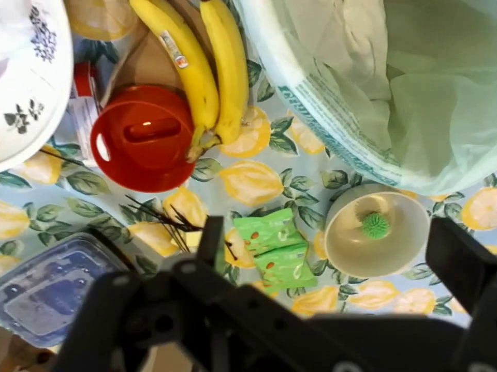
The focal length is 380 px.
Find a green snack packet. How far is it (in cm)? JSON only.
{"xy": [268, 233], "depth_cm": 56.3}
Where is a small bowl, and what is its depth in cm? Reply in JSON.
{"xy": [142, 132], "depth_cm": 48.9}
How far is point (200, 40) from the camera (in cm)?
44.7
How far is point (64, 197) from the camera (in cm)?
53.1
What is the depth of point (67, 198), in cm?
53.0
